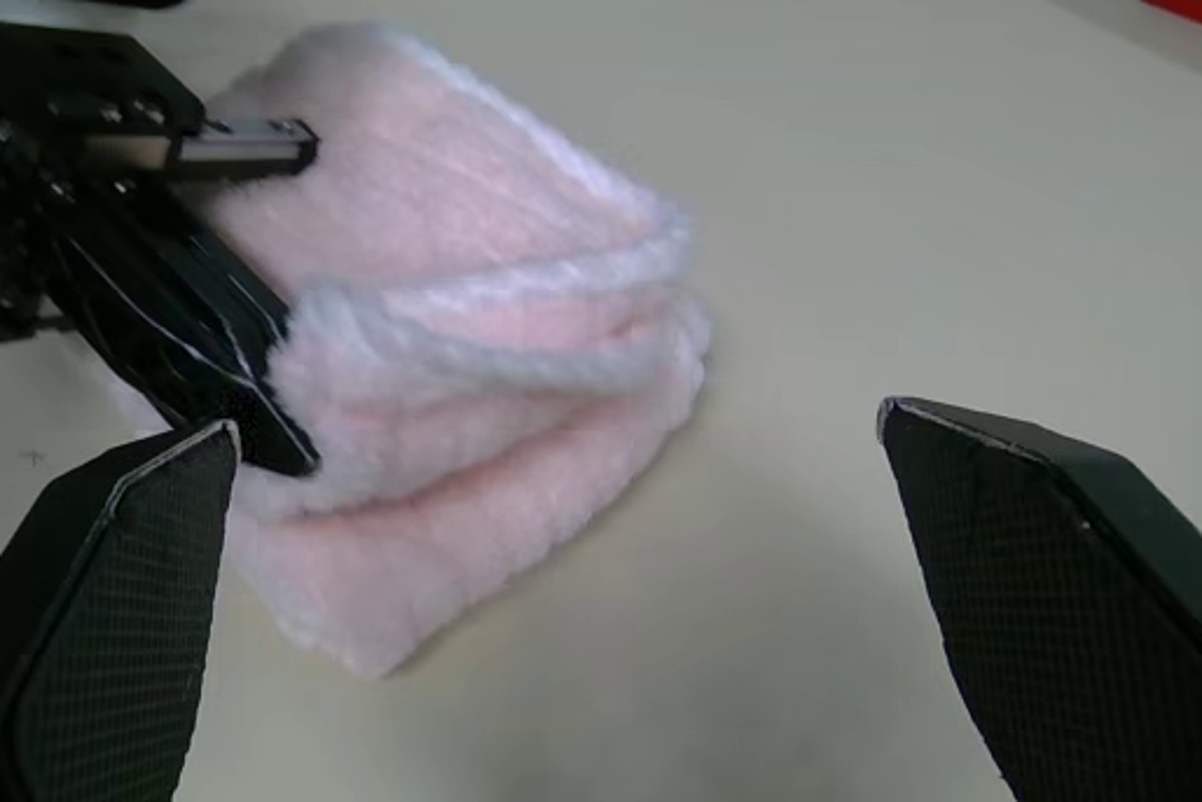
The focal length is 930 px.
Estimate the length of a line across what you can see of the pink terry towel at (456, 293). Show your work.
Actual size: about 13.9 cm
Edges: (439, 54), (479, 600)
Apparent size = sqrt((479 - 439)^2 + (600 - 54)^2) = 547 px
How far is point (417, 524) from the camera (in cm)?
20.5
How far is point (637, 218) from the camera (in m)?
0.22
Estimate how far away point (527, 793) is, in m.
0.18
